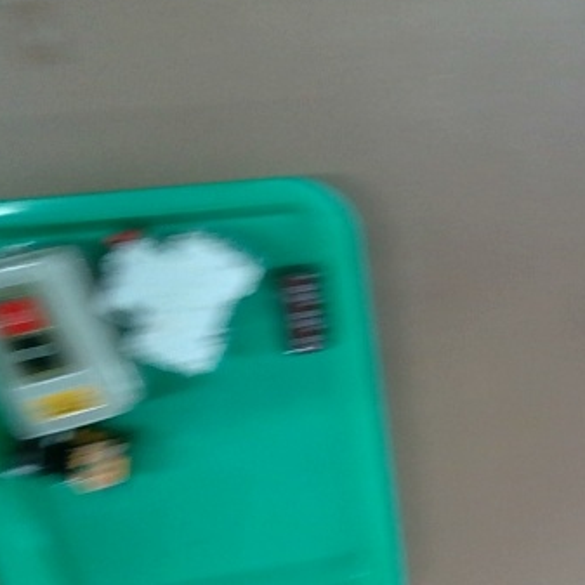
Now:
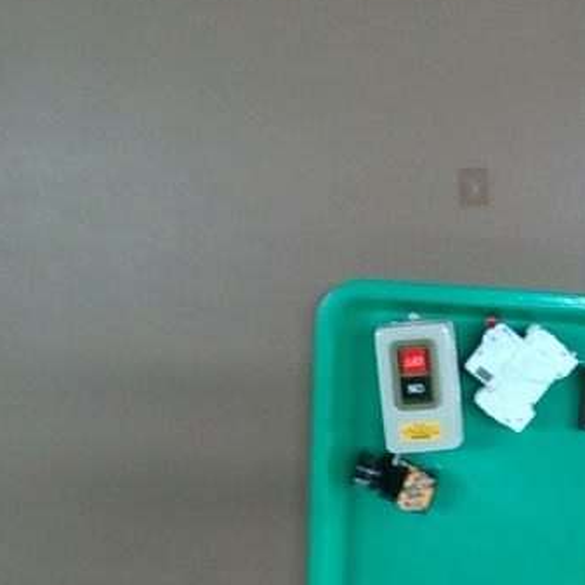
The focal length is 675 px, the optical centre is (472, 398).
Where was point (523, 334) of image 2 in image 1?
[178, 247]
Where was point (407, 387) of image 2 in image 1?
[23, 352]
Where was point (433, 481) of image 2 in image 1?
[123, 447]
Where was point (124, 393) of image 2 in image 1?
out of view
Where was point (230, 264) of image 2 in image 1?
out of view
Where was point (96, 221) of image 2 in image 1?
out of view
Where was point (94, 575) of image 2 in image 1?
out of view
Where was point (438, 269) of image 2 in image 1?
[32, 171]
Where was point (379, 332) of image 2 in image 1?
out of view
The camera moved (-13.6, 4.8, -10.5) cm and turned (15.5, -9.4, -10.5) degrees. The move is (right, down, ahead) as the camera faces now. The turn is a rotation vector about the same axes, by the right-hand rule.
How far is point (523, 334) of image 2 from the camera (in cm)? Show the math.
Same point in image 1: (178, 247)
Lens distortion: small
Without the rotation = (178, 247) rotated by (-15.5, 9.4, 10.5) degrees = (322, 397)
Disparity in x = 322 − 523 = -201 px
Pixels from centre = 322 − 472 = -150 px
Depth = (focal length × move right − pixels from centre × move ahead) / disparity = (675 × (-13.6) − (-150) × (-10.5)) / (-201) = (-9180 − 1575) / (-201) = -10755 / (-201) = 53.5 cm
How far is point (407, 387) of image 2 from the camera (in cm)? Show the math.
Same point in image 1: (23, 352)
Lens distortion: small
Without the rotation = (23, 352) rotated by (-15.5, 9.4, 10.5) degrees = (165, 466)
Disparity in x = 165 − 407 = -242 px
Pixels from centre = 165 − 472 = -307 px
Depth = (focal length × move right − pixels from centre × move ahead) / disparity = (675 × (-13.6) − (-307) × (-10.5)) / (-242) = (-9180 − 3223.5) / (-242) = -12403.5 / (-242) = 51.3 cm
